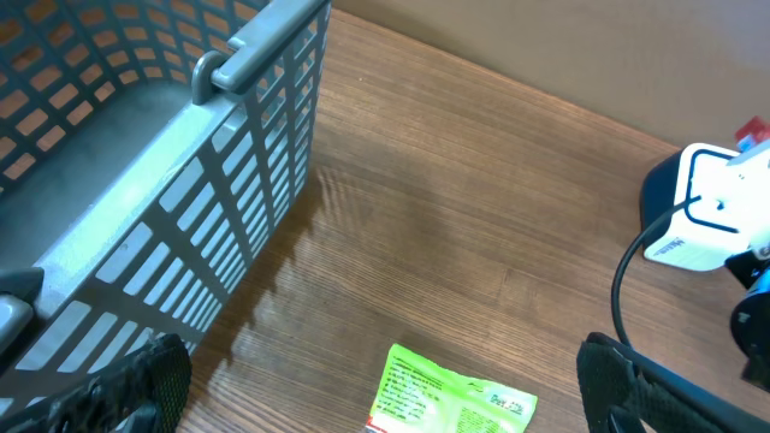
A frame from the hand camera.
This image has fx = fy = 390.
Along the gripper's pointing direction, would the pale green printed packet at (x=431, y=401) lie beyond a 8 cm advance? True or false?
true

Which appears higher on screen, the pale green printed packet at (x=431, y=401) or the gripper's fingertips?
The gripper's fingertips.

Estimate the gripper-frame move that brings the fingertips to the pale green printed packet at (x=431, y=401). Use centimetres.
4.1 cm to the right, then 22.4 cm down, then 16.6 cm forward.

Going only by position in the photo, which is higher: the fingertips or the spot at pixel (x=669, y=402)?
The fingertips.

